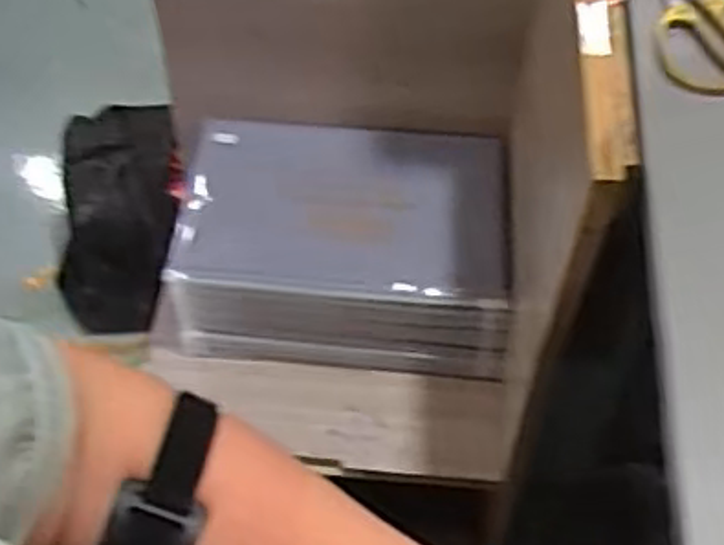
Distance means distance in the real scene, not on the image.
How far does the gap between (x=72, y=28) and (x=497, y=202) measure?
0.990 meters

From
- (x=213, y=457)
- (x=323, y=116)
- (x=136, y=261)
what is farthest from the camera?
(x=136, y=261)

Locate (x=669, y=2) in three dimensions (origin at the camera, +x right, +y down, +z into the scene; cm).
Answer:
(19.8, -17.3, 66.1)

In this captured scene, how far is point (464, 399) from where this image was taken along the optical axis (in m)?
0.954

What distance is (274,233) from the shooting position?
92.1 centimetres

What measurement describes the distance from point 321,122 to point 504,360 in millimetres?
289

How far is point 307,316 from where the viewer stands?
0.912 meters

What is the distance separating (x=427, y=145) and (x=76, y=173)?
1.683 feet

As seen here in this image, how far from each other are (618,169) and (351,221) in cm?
37.4

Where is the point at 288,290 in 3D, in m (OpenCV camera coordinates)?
(-0.064, 0.016, 0.895)

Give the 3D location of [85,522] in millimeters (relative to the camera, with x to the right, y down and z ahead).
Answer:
(-104, 93, 384)

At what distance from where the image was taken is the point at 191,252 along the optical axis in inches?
35.42

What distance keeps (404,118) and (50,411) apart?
2.197 ft

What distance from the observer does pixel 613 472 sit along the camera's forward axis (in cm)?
103.6

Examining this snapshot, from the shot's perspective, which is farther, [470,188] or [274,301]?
[470,188]

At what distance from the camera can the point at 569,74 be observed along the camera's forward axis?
0.918 m

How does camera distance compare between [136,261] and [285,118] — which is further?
[136,261]

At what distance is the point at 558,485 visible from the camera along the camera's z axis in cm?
104.0

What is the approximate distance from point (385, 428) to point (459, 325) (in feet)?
0.374

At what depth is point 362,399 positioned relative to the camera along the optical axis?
3.106 feet

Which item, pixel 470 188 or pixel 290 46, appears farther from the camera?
pixel 470 188

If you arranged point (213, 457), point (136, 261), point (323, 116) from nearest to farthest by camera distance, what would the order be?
1. point (213, 457)
2. point (323, 116)
3. point (136, 261)

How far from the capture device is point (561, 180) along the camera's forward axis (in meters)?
1.006
